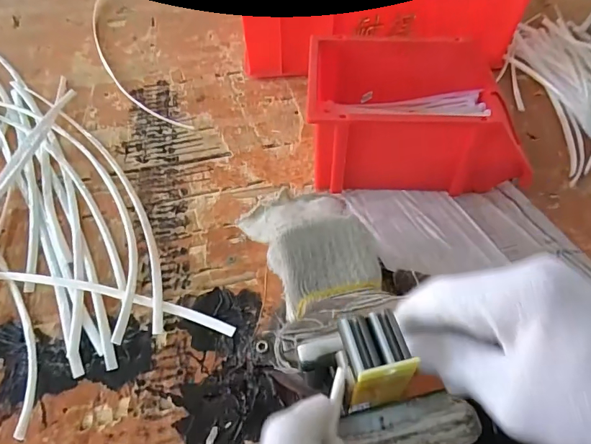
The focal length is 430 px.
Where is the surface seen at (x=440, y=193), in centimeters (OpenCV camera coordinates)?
(17.2, -3.4, 51.1)

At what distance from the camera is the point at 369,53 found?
21.26 inches

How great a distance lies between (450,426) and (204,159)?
42.2cm

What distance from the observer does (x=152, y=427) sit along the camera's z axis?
1.204ft

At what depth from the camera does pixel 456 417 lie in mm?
252

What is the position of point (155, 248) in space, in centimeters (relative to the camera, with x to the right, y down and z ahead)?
(-15.0, 2.8, 46.6)

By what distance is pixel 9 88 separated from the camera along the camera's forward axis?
638mm

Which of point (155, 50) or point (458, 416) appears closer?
point (458, 416)

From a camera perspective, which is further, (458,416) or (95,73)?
(95,73)

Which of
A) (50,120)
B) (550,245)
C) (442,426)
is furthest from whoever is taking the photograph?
(50,120)

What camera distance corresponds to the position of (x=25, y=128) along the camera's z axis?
0.583 m

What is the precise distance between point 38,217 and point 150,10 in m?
0.478

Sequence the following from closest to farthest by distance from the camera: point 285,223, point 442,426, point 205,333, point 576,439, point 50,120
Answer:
point 576,439
point 442,426
point 285,223
point 205,333
point 50,120

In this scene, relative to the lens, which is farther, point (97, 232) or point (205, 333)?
point (97, 232)

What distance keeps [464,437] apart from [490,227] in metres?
0.290

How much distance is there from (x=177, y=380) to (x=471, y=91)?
0.490 meters

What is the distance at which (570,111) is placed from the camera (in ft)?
1.971

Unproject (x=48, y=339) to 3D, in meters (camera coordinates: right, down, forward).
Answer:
(-0.234, 0.111, 0.411)

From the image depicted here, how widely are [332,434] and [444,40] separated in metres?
0.481

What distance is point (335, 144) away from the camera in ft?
1.486

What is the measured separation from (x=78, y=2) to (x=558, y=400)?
3.093ft

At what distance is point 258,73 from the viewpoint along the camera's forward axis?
0.655 metres

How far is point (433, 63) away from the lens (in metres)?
0.552
